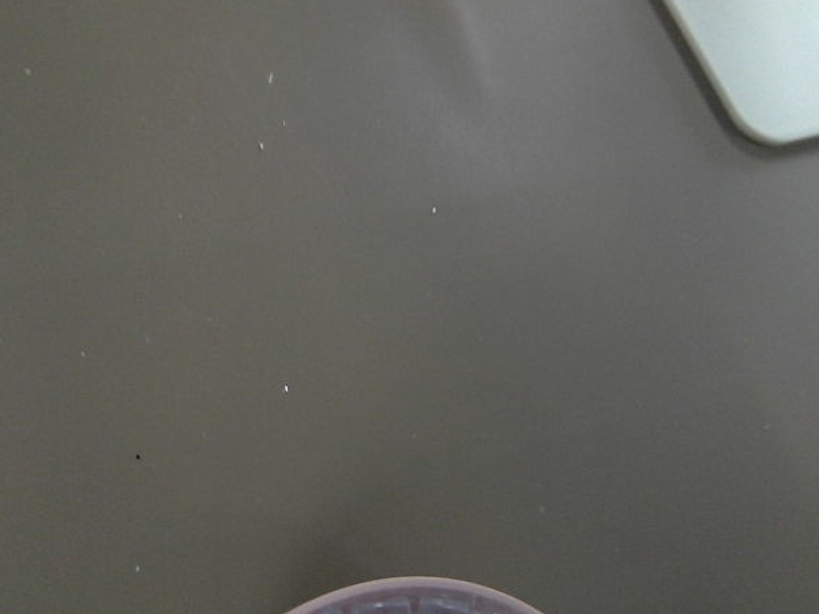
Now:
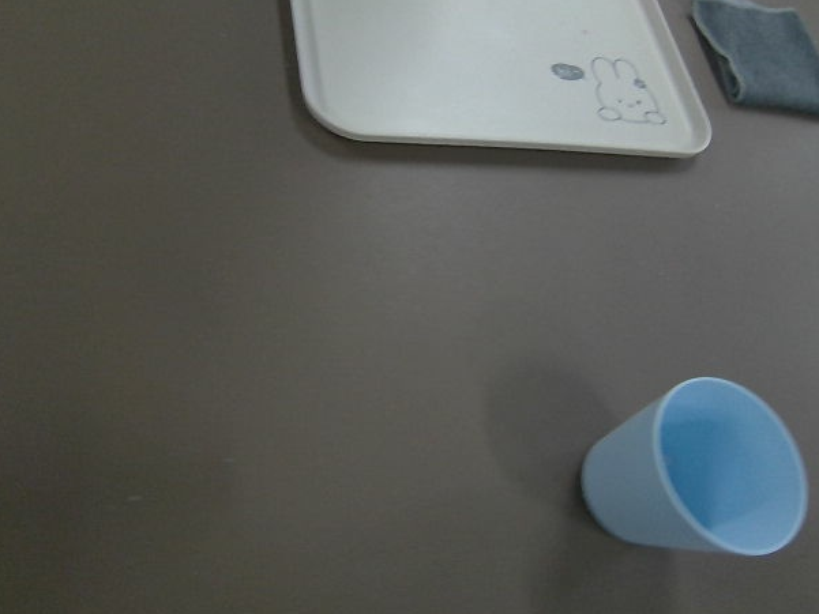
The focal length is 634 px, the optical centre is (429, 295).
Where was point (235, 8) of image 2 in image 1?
[569, 55]
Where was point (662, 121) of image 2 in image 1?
out of view
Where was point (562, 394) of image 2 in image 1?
out of view
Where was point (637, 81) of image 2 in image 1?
out of view
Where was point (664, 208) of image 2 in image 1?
out of view
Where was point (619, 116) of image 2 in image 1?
out of view
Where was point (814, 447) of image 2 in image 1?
out of view
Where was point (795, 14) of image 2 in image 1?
out of view
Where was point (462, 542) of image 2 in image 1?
out of view
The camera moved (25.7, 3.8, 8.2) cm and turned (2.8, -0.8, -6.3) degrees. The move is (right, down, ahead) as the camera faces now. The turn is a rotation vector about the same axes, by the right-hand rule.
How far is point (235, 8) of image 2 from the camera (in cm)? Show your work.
In image 1: (569, 55)
Lens distortion: small
Without the rotation = (569, 55) rotated by (-2.8, 0.8, 6.3) degrees = (599, 106)
Parallax in x = 599 − 235 = 364 px
Pixels from centre = 599 − 429 = 170 px
Depth = (focal length × move right − pixels from centre × move ahead) / parallax = (634 × 25.7 − 170 × 8.2) / 364 = (16293.8 − 1394) / 364 = 14899.8 / 364 = 40.9 cm
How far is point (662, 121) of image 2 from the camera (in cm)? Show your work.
In image 1: out of view, so can't triangulate
Depth ≈ 45.5 cm
